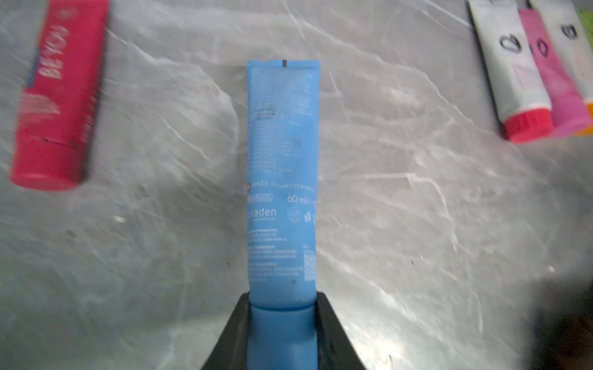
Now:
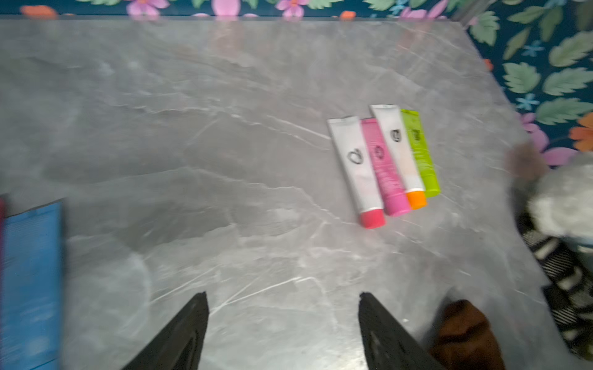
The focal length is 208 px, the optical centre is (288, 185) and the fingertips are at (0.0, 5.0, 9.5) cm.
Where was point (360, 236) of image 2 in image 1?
[498, 150]
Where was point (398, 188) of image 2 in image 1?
[574, 93]
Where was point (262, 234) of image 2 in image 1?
[372, 112]
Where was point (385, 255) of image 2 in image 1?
[531, 182]
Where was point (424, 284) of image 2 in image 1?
[583, 234]
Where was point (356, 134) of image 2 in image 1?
[512, 18]
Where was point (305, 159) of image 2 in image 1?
[433, 42]
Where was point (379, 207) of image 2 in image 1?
[546, 106]
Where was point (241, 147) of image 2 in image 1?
[355, 8]
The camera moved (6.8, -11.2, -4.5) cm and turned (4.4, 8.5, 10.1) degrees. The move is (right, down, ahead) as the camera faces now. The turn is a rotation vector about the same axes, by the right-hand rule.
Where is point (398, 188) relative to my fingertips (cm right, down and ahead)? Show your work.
In image 1: (574, 93)
Lens distortion: small
Without the rotation = (574, 93) rotated by (-4.4, -8.5, -10.1) degrees = (478, 87)
Disparity in y = 87 - 188 = -101 px
Pixels from centre = 87 - 185 = -98 px
Depth = (focal length × move down - pixels from centre × move ahead) / disparity = (208 × (-11.2) - (-98) × (-4.5)) / (-101) = (-2329.6 - 441) / (-101) = -2770.6 / (-101) = 27.4 cm
Right of the camera = (x - centre x) × depth / focal length = (398 - 288) × 27.4 / 208 = 14.5 cm
Down from the camera = (y - centre y) × depth / focal length = (188 - 185) × 27.4 / 208 = 0.4 cm
Offset = (right, down, depth) - fingertips = (14.5, 0.4, 27.4) - (0.0, 5.0, 9.5) = (14.5, -4.6, 17.9) cm
Between the fingers? no
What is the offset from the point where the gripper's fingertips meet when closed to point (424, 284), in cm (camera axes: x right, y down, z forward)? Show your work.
In image 1: (583, 234)
Lens distortion: small
Without the rotation = (583, 234) rotated by (-4.4, -8.5, -10.1) degrees = (512, 199)
Disparity in x = 512 - 424 = 88 px
Pixels from centre = 512 - 288 = 224 px
Depth = (focal length × move right - pixels from centre × move ahead) / disparity = (208 × 6.8 - 224 × (-4.5)) / 88 = (1414.4 - (-1008)) / 88 = 2422.4 / 88 = 27.5 cm
Right of the camera ≈ 18.2 cm
Down from the camera ≈ 12.4 cm
Offset = (right, down, depth) - fingertips = (18.2, 12.4, 27.5) - (0.0, 5.0, 9.5) = (18.2, 7.4, 18.0) cm
Between the fingers? no
